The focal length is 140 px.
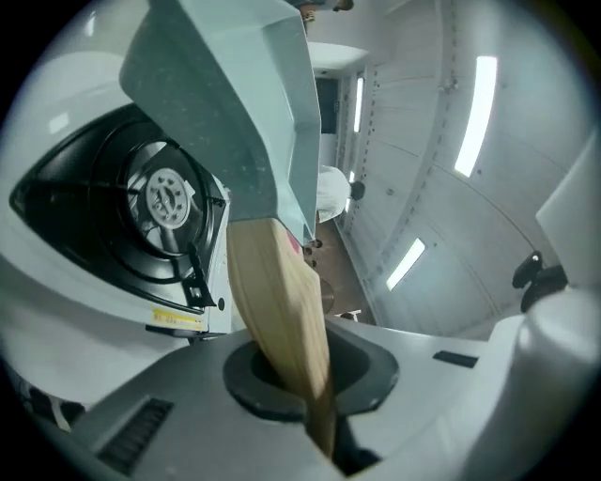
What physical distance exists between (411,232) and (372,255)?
144.7cm

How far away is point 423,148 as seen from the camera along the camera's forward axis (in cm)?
131.2

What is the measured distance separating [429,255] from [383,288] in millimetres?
1558

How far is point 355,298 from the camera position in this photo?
3223 mm

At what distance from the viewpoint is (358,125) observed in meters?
2.310

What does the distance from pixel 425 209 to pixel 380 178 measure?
4.264 feet

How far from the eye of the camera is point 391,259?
2.700m

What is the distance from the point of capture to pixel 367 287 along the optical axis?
10.748 feet

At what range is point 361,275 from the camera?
11.548 feet

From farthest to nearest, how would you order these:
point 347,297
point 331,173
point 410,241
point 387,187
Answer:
point 347,297, point 387,187, point 410,241, point 331,173

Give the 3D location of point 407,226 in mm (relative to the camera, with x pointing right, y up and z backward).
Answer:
(1818, 274, -2151)

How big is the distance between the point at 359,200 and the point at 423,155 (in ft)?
8.130

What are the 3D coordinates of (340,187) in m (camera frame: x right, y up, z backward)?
(0.336, 0.496, -1.205)

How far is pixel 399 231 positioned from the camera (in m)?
2.313

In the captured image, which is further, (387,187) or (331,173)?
(387,187)

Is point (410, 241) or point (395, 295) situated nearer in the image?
point (410, 241)

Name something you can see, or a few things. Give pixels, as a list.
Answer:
- burner (167, 195)
- wooden handle (281, 319)

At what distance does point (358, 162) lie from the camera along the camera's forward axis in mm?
3172
